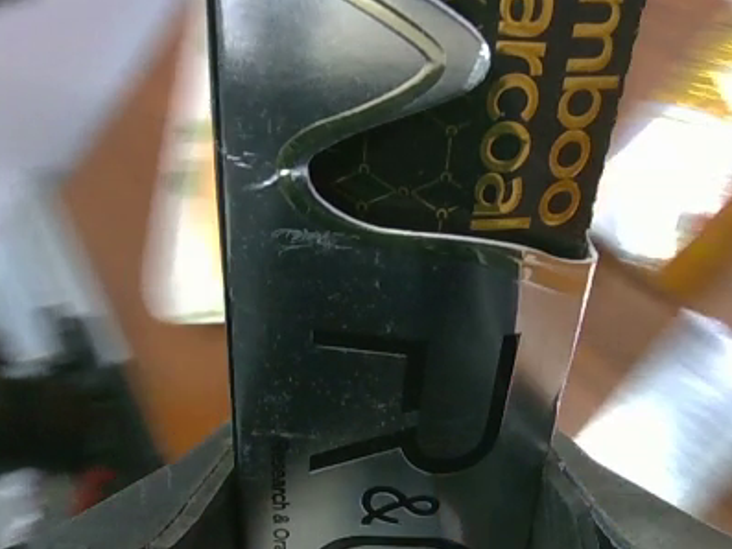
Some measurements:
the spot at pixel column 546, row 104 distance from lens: 7.8 centimeters
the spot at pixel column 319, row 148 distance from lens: 7.8 centimeters
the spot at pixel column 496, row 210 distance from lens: 8.2 centimeters
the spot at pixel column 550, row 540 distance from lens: 9.0 centimeters
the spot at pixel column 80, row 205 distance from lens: 63.0 centimeters
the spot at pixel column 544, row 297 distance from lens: 8.7 centimeters
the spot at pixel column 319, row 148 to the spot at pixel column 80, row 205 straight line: 60.2 centimeters
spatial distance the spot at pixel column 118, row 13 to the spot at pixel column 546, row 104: 65.0 centimeters
